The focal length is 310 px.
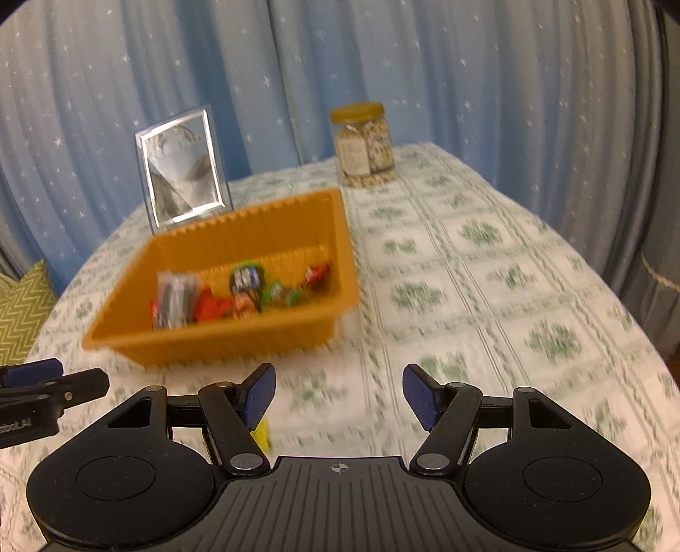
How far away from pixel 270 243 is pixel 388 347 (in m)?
0.212

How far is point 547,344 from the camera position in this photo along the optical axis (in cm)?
22.0

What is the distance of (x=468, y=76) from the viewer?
2.144ft

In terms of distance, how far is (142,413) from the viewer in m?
0.072

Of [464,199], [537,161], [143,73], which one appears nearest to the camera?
[464,199]

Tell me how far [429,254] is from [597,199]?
1028mm

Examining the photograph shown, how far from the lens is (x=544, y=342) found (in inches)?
8.75

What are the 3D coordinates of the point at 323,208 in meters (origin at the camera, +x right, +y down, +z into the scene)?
(-0.018, -0.102, 0.369)

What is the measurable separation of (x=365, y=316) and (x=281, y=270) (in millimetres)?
134

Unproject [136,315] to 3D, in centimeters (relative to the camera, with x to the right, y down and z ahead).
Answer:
(-23.4, 2.6, 31.3)

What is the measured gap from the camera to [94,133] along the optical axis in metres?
0.625

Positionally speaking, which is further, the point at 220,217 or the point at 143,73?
the point at 143,73

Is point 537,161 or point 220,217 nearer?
point 220,217

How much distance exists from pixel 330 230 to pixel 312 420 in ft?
0.700

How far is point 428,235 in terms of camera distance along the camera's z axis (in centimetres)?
37.2

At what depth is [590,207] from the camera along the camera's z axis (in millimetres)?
879

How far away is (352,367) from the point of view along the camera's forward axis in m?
0.250

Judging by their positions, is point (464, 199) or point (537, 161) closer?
point (464, 199)

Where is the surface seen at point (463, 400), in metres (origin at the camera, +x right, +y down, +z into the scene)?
(0.035, 0.030, 0.081)

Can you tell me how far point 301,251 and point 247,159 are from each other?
18.36 inches

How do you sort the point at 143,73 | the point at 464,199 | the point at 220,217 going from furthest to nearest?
the point at 143,73, the point at 464,199, the point at 220,217

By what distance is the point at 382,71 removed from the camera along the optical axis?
0.619 metres

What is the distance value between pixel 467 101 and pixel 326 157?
427 millimetres
